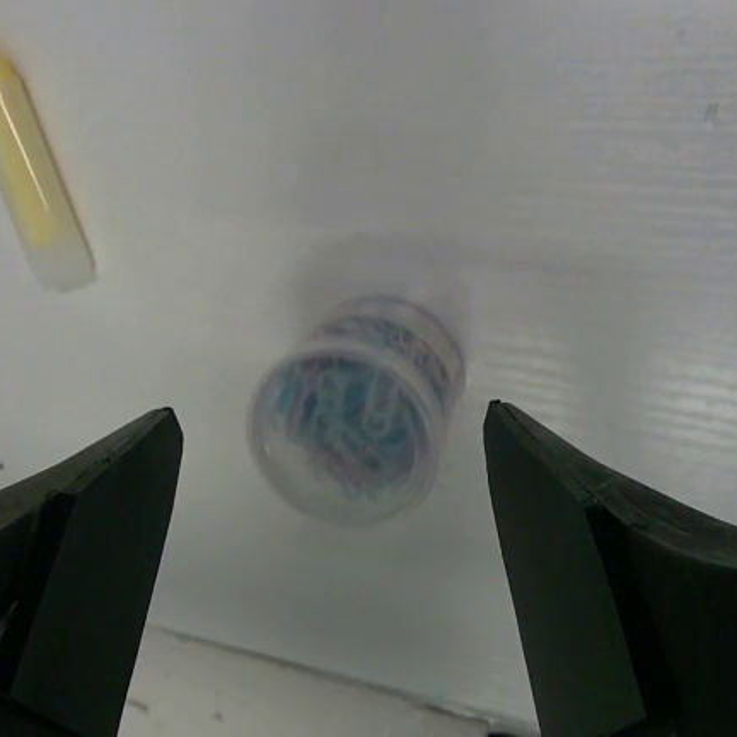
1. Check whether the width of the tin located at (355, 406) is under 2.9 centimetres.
No.
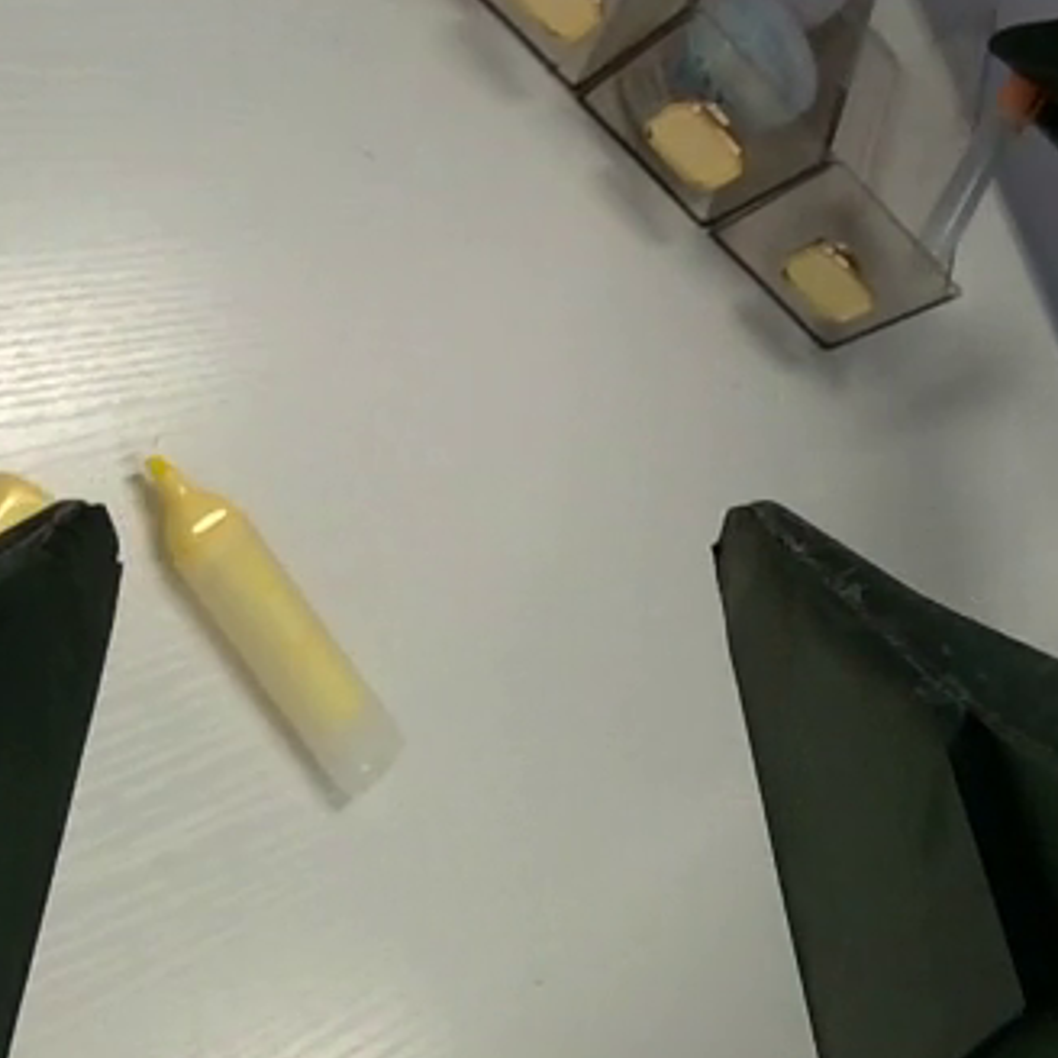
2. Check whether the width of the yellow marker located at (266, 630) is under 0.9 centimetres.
No.
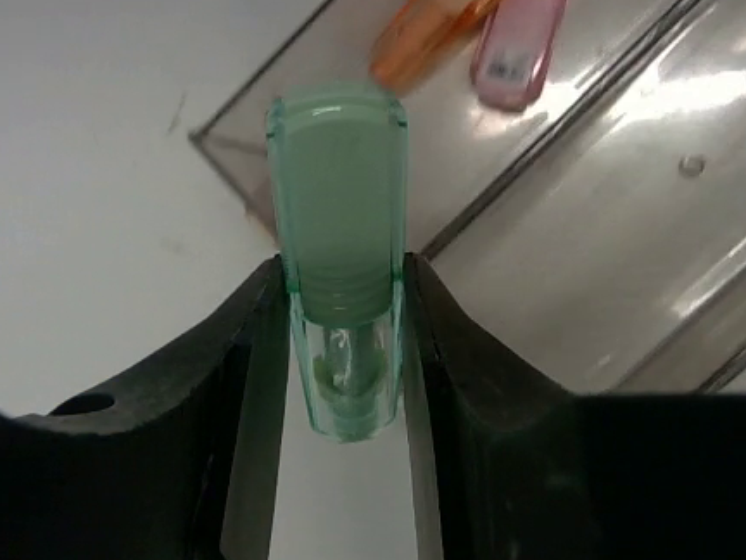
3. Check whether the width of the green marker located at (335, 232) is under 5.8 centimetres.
Yes.
